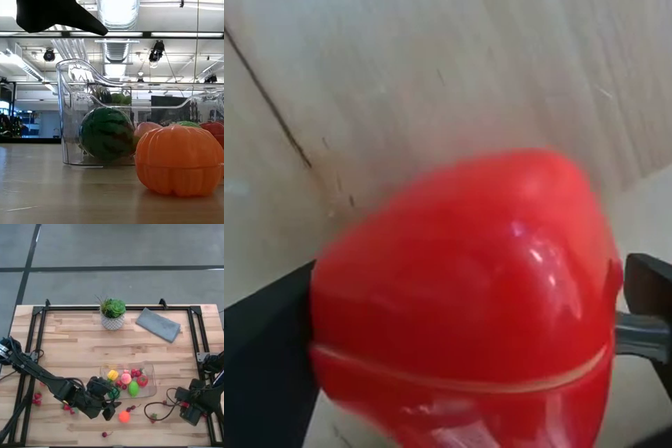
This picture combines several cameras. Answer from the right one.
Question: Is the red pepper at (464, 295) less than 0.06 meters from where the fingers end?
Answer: yes

